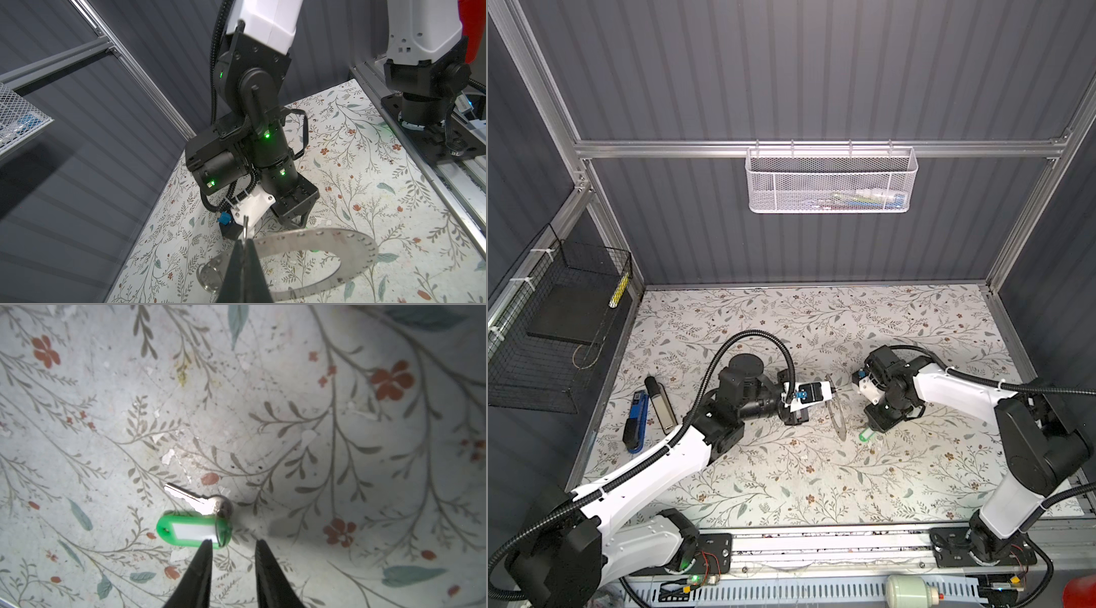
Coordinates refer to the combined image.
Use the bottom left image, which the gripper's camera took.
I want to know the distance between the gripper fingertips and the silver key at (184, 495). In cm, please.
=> Distance is 4.0 cm.
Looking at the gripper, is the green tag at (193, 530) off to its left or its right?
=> left
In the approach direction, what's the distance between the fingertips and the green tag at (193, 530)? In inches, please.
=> 0.5 in ahead.
